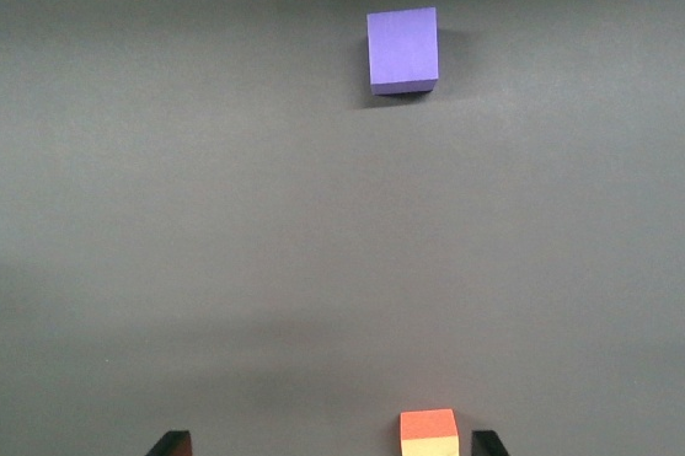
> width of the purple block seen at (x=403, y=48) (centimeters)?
6.3
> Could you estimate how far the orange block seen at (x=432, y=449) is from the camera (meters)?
0.501
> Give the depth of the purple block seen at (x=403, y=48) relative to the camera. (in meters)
0.428
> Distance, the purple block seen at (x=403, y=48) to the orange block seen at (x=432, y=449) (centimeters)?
39.6
